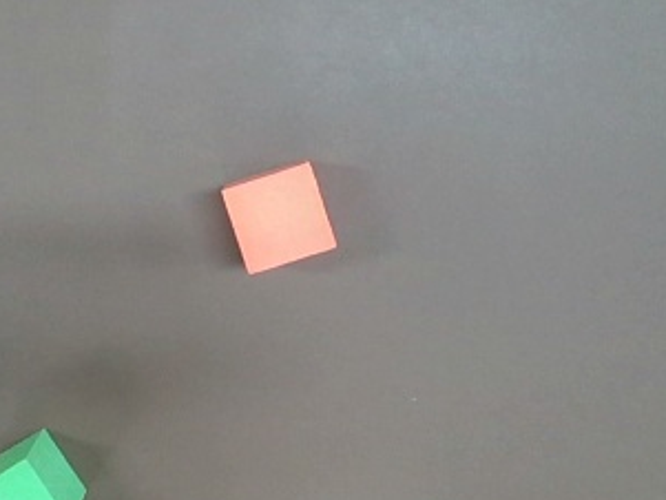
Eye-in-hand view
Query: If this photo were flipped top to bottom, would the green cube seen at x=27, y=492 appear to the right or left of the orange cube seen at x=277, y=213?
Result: Left
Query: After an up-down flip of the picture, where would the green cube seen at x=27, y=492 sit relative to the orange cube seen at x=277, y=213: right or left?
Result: Left
